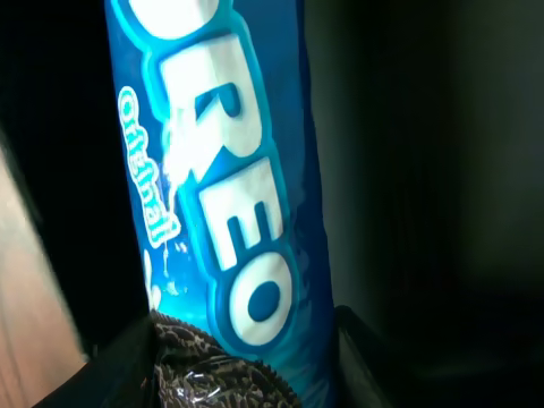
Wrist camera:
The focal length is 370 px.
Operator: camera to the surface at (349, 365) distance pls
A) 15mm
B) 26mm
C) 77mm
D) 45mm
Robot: C) 77mm
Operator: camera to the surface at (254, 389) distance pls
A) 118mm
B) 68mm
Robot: B) 68mm
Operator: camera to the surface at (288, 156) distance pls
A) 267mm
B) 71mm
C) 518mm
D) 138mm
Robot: B) 71mm
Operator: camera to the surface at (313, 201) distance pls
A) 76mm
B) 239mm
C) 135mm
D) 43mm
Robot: A) 76mm
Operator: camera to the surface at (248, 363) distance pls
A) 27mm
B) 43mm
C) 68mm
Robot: C) 68mm
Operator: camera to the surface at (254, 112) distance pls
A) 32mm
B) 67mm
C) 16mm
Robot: B) 67mm
